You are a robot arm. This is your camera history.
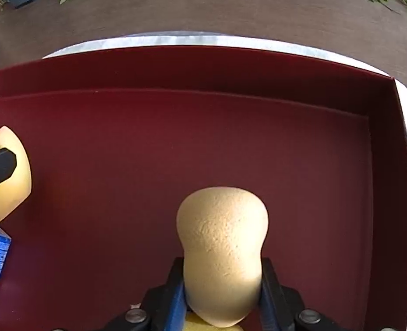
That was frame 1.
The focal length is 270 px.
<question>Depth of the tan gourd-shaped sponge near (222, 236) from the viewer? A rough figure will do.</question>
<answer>96 mm</answer>
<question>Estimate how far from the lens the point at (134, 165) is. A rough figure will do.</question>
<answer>158 mm</answer>
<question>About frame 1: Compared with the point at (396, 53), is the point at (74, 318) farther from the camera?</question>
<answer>no</answer>
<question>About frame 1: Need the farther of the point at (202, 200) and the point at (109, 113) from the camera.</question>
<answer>the point at (109, 113)</answer>
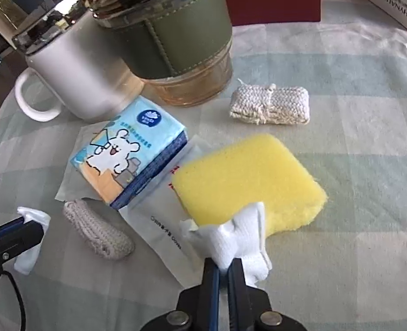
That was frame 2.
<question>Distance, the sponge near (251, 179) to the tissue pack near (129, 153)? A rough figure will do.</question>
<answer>86 mm</answer>
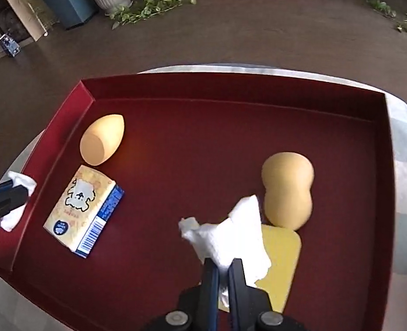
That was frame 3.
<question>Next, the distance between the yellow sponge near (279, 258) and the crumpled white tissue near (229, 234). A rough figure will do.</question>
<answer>64 mm</answer>
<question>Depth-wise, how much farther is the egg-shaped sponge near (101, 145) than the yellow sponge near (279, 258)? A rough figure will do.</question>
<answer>94 mm</answer>
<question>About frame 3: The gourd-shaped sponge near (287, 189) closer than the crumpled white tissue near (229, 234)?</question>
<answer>no</answer>
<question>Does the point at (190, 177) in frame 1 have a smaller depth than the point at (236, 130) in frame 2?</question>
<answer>yes</answer>
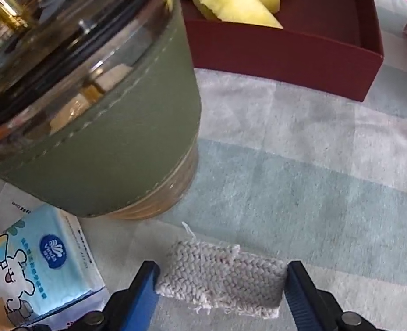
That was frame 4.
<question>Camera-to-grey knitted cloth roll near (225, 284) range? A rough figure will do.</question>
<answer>105 mm</answer>
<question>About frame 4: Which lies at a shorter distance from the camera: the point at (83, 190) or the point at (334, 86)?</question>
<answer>the point at (83, 190)</answer>
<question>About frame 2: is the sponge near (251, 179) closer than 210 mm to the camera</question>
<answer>yes</answer>
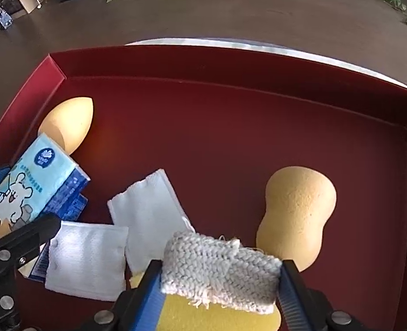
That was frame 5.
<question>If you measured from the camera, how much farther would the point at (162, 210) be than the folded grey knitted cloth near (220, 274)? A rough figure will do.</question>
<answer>64 mm</answer>
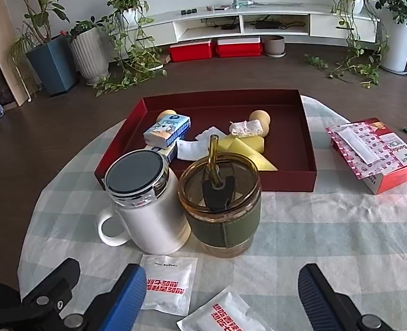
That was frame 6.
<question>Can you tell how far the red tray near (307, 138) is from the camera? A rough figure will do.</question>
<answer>428 mm</answer>
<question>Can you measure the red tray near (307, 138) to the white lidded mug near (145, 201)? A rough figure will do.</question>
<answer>291 mm</answer>
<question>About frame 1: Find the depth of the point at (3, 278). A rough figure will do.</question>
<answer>138 mm</answer>
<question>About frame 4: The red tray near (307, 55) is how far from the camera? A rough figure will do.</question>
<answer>138 mm</answer>
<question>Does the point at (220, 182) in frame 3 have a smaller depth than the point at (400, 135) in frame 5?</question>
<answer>no</answer>
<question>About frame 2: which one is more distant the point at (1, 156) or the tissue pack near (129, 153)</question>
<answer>the point at (1, 156)</answer>
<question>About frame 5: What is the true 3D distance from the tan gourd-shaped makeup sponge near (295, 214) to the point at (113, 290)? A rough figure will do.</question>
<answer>121 mm</answer>
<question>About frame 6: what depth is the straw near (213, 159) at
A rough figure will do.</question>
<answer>260 mm</answer>
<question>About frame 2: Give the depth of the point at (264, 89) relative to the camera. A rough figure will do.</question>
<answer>180 mm</answer>
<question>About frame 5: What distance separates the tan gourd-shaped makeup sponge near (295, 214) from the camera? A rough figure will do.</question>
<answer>122 mm</answer>
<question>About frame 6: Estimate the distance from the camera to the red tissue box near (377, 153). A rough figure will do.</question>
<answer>352 mm</answer>
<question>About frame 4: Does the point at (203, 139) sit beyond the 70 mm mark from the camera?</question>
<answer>yes</answer>
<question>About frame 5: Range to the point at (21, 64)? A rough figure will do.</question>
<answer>1336 mm</answer>
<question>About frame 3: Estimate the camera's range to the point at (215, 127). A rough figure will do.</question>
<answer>267 mm</answer>
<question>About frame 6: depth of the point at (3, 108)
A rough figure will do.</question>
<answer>2496 mm</answer>
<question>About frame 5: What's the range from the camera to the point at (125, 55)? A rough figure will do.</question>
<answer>218 mm</answer>
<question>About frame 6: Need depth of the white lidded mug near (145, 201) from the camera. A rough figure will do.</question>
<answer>279 mm</answer>
